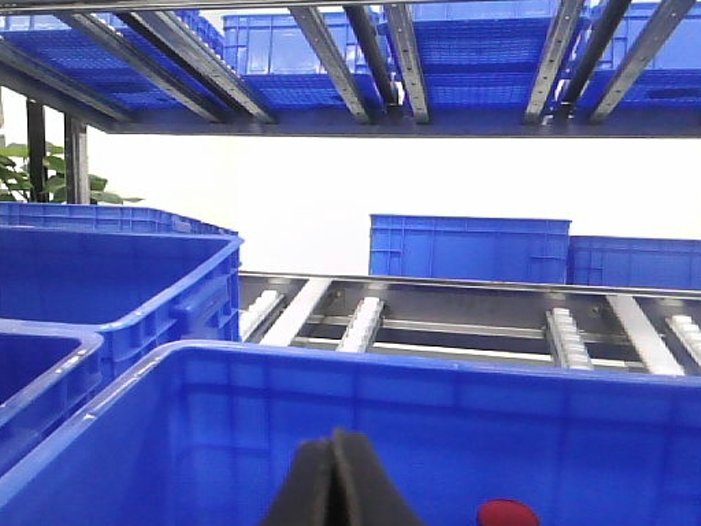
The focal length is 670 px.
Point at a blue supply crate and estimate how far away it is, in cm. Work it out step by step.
Pixel: (421, 247)
Edge pixels: (372, 245), (567, 251)
Size in the image = √((567 − 372)² + (251 − 245)²) = 195 px
True size ≈ 43.8 cm
Distance = focal length × true size ÷ size in the image = 670 × 43.8 ÷ 195 = 150.5 cm
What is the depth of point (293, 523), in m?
0.085
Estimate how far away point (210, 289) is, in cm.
69.8
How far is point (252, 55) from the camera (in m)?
1.724
